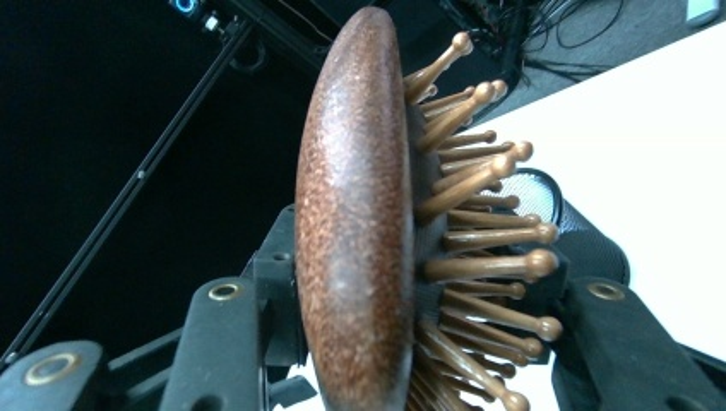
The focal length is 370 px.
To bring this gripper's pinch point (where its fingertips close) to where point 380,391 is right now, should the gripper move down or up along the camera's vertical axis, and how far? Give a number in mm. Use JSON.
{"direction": "down", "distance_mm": 21}

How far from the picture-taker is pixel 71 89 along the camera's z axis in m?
1.03

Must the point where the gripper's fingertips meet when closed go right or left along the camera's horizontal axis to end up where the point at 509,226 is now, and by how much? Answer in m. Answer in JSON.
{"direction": "right", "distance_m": 0.023}

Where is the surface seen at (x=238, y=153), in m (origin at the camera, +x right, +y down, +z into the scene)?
(-0.439, -0.183, 1.324)

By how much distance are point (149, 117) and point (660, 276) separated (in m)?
1.28

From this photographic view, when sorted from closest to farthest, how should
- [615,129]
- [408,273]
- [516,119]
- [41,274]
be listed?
[408,273] → [615,129] → [516,119] → [41,274]

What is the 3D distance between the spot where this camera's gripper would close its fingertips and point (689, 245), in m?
0.25

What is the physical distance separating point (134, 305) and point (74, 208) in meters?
0.31

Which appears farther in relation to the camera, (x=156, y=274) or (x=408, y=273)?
(x=156, y=274)

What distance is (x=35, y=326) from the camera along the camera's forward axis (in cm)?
92.0

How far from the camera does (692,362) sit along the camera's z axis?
55 mm

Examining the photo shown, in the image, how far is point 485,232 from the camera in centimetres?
7.7

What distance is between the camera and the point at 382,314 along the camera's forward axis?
2.17 inches

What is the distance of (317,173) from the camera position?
6.3cm

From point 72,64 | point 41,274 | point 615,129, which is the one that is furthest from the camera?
point 72,64

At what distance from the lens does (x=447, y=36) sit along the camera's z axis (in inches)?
60.82

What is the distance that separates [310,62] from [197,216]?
718 millimetres

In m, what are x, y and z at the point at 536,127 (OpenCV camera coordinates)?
(0.210, -0.093, 0.446)

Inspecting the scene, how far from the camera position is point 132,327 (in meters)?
1.05

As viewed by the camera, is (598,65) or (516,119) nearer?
(516,119)

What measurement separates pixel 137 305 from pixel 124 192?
1.078 feet

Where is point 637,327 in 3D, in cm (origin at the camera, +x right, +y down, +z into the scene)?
(4.7, 2.1, 6.2)

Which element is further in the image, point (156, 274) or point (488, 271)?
point (156, 274)

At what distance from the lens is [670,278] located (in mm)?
247

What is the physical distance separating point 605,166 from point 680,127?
0.191 feet

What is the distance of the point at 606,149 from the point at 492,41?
60.56 inches

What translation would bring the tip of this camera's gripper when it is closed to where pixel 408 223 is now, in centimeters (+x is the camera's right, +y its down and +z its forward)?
(-0.1, -0.4, -5.2)
